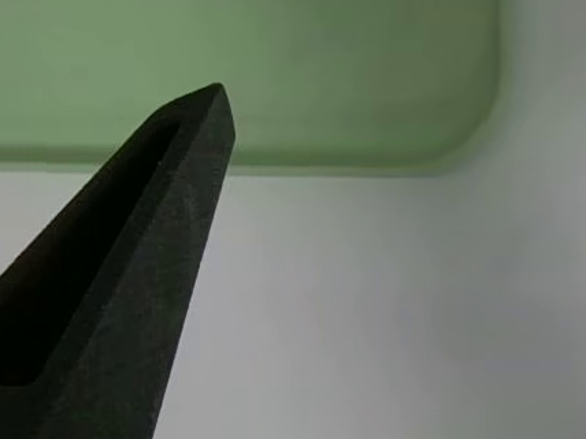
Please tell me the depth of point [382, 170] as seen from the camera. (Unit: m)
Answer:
0.292 meters
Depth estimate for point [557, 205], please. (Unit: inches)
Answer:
10.6 inches
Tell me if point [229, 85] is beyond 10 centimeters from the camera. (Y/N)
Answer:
Y
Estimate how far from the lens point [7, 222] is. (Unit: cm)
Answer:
35.9 centimeters
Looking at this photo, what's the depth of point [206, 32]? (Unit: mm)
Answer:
309 millimeters
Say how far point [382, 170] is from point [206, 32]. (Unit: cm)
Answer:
7.7 centimeters
